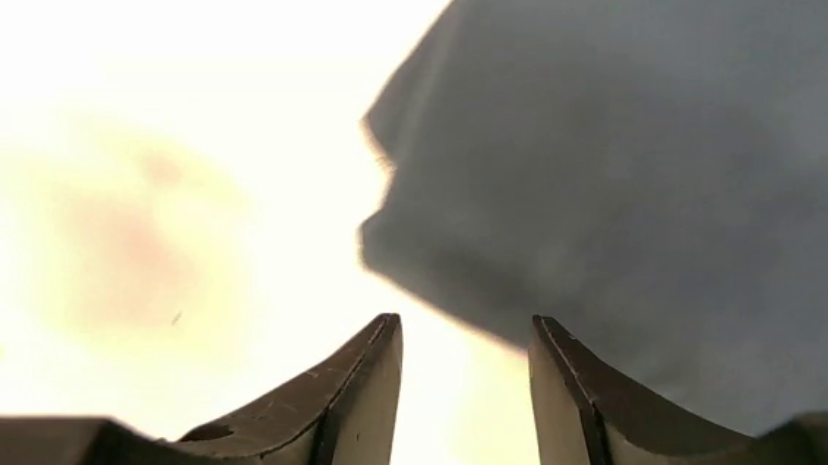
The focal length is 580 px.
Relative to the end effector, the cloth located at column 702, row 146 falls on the right.
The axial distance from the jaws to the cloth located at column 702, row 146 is 0.04 metres.
